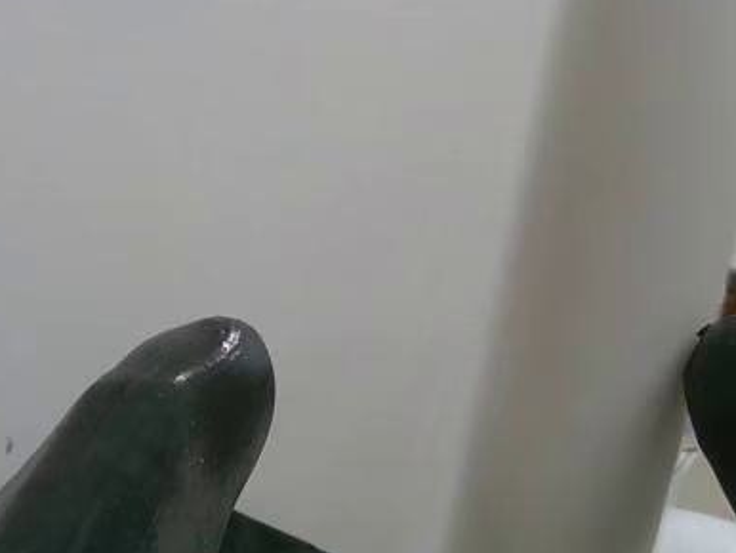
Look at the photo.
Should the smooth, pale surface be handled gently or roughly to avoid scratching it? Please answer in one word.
Gently
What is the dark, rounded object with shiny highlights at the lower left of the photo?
Most likely a gripper finger
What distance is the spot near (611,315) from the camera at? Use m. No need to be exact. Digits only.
0.09
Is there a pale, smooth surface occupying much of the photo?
Yes, there is.
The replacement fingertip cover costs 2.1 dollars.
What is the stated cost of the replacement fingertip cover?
2.1 dollars
